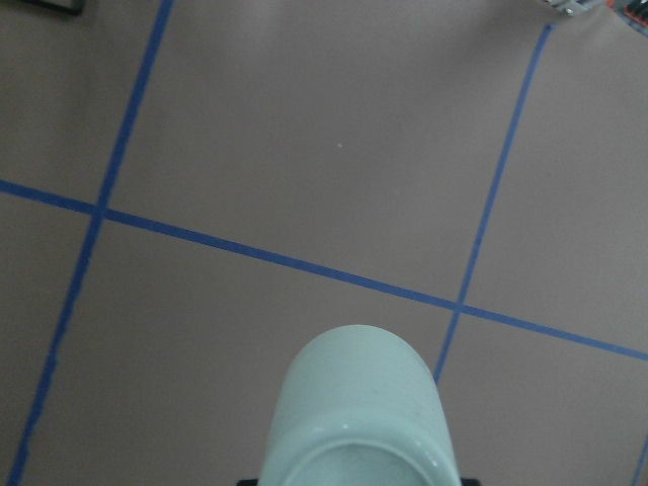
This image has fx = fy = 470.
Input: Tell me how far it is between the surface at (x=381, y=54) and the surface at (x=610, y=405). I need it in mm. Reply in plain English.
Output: Roughly 571 millimeters in a straight line.
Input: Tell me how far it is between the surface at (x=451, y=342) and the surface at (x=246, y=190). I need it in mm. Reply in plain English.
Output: Roughly 300 millimeters in a straight line.
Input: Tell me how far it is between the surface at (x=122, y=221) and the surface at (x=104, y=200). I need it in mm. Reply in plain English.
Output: Roughly 23 millimeters in a straight line.
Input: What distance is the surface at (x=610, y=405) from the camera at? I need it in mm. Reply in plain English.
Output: It's roughly 658 millimeters from the lens.
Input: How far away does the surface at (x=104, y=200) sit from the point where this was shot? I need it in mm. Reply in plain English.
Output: Looks like 427 millimeters.
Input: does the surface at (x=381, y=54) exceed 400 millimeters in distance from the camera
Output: Yes.
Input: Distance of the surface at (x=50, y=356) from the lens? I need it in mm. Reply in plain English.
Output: The depth is 427 millimeters.
